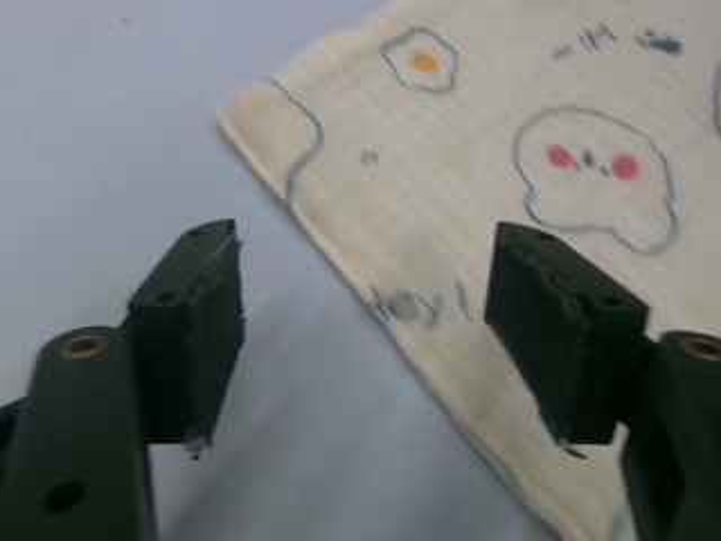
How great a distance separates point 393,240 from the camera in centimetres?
14.0

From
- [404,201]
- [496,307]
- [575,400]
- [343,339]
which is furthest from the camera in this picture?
[404,201]

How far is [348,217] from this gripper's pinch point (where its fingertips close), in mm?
36

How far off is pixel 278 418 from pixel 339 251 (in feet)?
0.156

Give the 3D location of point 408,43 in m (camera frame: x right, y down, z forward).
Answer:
(0.017, -0.081, 0.175)

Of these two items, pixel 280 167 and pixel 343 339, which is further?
pixel 280 167

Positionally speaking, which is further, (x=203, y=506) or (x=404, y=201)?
(x=404, y=201)

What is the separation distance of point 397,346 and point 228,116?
9.1cm

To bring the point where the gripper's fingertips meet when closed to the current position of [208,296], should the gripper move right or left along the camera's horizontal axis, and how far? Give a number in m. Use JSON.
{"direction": "left", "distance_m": 0.024}

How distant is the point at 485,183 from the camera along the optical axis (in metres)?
0.151

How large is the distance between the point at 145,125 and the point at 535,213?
0.123 meters

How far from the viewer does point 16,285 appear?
123 millimetres

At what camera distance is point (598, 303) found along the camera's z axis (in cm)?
7.6

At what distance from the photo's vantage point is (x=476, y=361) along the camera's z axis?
4.95 inches

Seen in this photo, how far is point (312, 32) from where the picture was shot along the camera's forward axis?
17.5 centimetres

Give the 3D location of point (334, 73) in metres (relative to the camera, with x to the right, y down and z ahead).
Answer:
(-0.009, -0.067, 0.167)

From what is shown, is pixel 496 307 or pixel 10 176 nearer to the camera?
pixel 496 307

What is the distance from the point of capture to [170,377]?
73 millimetres

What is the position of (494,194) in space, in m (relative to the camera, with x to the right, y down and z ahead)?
(0.040, -0.023, 0.149)

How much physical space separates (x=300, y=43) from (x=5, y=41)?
0.103 meters

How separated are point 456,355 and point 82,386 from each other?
3.50 inches

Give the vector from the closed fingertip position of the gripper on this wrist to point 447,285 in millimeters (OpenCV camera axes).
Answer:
(25, 9, 27)

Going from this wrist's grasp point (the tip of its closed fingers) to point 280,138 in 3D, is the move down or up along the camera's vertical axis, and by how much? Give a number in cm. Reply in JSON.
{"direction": "up", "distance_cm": 3.7}

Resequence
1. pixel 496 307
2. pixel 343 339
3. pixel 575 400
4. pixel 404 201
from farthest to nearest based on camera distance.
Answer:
pixel 404 201 → pixel 343 339 → pixel 496 307 → pixel 575 400

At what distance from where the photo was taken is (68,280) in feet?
0.411

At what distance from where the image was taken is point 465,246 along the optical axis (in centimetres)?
14.1
